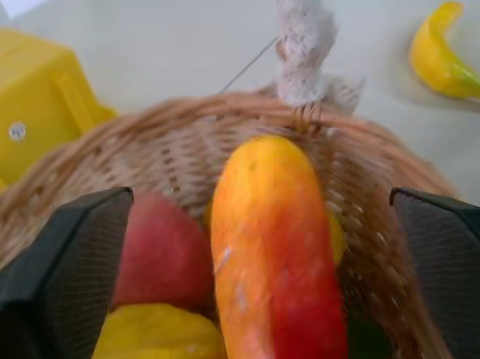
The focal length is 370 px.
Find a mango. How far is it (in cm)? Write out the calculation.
Position in the image: (275, 256)
Endpoints: (215, 277), (332, 262)
Size in pixels = √((332 - 215)² + (277 - 262)²) = 118 px
Actual size ≈ 4.6 cm
Depth = focal length × actual size / size in pixels = 370 × 4.6 / 118 = 14.4 cm
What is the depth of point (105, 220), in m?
0.084
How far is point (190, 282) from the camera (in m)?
0.176
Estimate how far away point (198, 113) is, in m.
0.185
